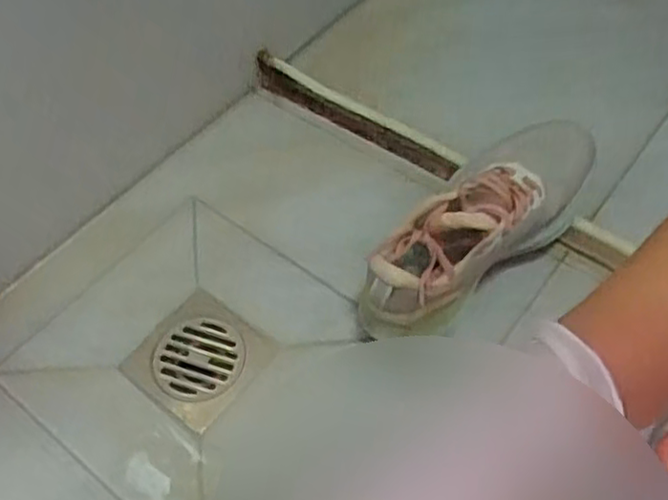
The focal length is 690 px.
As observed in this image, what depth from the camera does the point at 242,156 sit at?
70.8 centimetres

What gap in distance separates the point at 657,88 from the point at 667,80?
0.111 feet

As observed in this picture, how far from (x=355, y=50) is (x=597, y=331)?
766 millimetres

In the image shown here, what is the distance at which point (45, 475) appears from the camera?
535mm

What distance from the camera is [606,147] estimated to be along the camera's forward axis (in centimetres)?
91.1

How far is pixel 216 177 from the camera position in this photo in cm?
71.1

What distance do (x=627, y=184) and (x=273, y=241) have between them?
353 millimetres

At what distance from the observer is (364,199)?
2.241 ft

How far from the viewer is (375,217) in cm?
67.7

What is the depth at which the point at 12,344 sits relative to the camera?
0.592 m

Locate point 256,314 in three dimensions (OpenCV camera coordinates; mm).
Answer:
(-68, 57, 612)

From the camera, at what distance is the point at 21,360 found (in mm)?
584

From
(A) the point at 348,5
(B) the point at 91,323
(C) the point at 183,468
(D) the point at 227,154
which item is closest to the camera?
(C) the point at 183,468

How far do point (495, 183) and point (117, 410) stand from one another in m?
0.360

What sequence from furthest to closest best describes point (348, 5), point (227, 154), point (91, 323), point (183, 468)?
point (348, 5), point (227, 154), point (91, 323), point (183, 468)

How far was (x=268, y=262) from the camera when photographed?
0.640 meters

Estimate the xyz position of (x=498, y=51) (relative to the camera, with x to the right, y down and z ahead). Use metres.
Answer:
(0.200, -0.243, 0.846)

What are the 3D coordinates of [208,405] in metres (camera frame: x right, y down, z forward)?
(-0.102, 0.126, 0.564)

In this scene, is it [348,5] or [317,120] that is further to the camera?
[348,5]

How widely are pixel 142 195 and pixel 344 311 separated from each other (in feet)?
0.826

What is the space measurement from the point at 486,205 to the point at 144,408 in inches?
12.75

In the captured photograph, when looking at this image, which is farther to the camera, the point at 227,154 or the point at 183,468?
the point at 227,154
